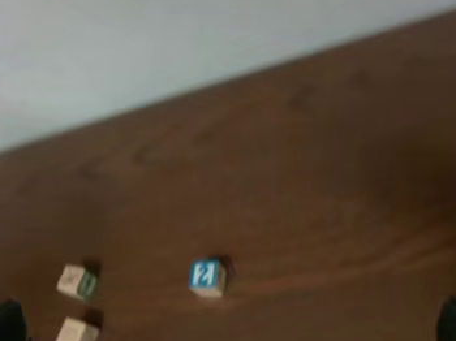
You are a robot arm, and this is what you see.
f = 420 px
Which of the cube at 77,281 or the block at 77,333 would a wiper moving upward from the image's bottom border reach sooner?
the block

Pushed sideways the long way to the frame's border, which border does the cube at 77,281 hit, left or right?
right

